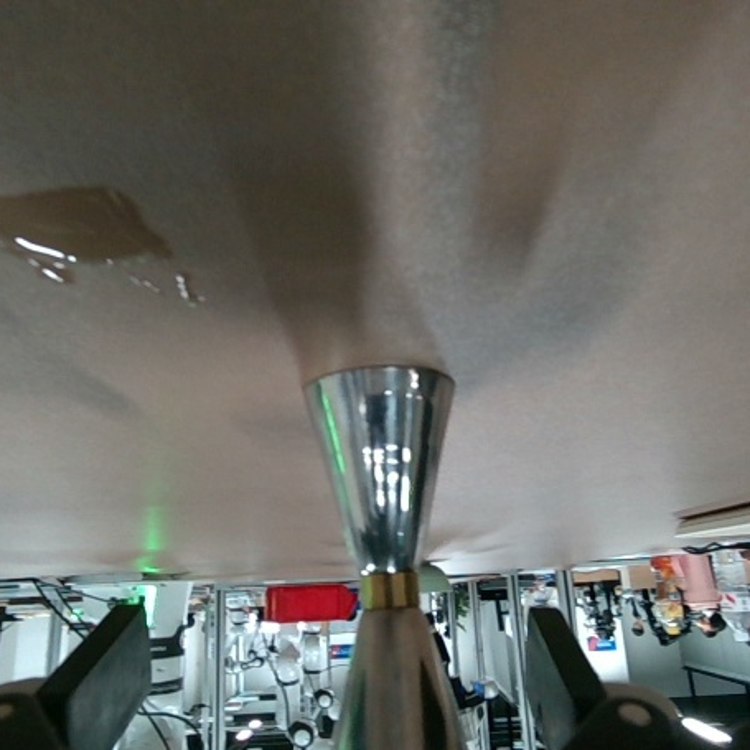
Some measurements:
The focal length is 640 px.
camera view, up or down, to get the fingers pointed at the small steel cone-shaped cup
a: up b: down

a: up

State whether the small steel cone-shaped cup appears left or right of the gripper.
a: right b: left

a: right

